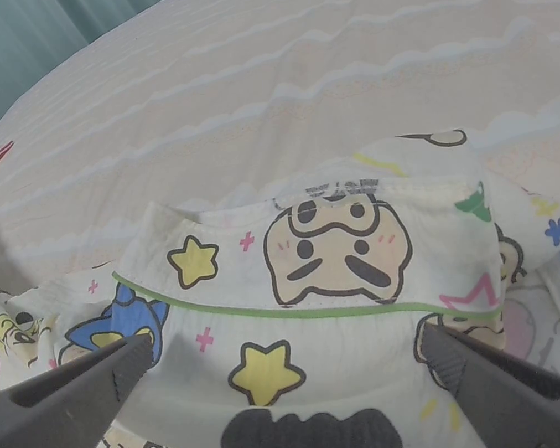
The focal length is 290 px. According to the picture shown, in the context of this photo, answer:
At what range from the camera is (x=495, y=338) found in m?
0.07

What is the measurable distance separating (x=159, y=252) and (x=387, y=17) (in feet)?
0.79

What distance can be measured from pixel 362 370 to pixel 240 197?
3.77 inches

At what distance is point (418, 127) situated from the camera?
0.414 ft

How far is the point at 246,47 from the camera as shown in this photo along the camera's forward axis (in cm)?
24.5

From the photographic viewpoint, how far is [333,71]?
0.572 ft

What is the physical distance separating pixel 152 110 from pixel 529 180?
0.28 m

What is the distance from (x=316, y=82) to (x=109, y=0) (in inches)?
59.37

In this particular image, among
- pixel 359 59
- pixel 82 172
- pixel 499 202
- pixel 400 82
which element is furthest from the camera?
pixel 82 172

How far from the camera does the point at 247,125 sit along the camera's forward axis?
17.4 centimetres

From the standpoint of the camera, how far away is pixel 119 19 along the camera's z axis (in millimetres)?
1079

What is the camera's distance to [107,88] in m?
0.35

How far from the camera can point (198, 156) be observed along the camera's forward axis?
0.576 ft

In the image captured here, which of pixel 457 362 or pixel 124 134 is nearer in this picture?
pixel 457 362

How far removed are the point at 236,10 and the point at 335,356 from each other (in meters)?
0.43

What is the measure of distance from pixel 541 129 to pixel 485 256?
7.8cm

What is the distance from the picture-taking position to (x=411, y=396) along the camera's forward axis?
0.08 meters

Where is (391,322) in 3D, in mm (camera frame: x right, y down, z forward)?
(36, 32, 88)

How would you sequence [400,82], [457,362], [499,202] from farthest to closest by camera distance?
[400,82]
[499,202]
[457,362]

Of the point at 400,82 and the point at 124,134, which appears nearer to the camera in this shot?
the point at 400,82

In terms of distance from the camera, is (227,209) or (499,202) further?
(227,209)

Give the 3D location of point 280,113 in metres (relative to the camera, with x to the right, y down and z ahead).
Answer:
(0.000, -0.068, 0.169)

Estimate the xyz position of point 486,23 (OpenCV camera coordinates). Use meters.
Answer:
(0.151, -0.141, 0.149)
